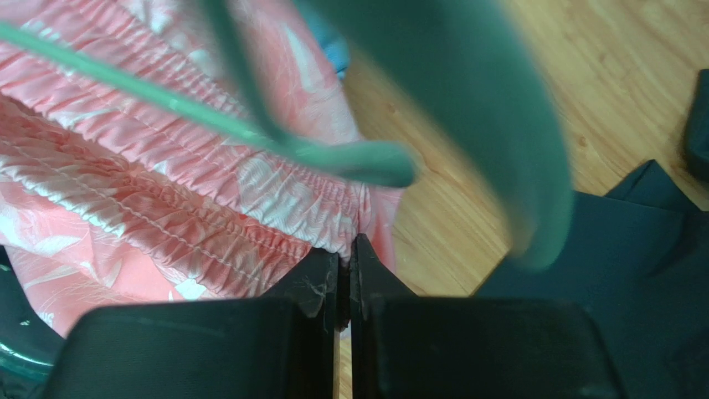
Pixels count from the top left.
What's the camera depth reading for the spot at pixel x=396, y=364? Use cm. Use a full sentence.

Along the camera's viewing axis, the spot at pixel x=396, y=364 is 3.1 centimetres out.

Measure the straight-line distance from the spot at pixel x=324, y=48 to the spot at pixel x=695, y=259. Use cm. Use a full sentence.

The 3D distance between the spot at pixel x=324, y=48 and the spot at pixel x=695, y=259 comes to 34.8 centimetres.

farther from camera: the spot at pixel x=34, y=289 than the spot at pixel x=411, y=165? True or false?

False

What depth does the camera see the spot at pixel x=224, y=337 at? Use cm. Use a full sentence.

The depth at the spot at pixel x=224, y=337 is 3.2 centimetres.

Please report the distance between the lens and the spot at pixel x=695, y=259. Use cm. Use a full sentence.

The spot at pixel x=695, y=259 has a depth from the camera of 29.8 centimetres.

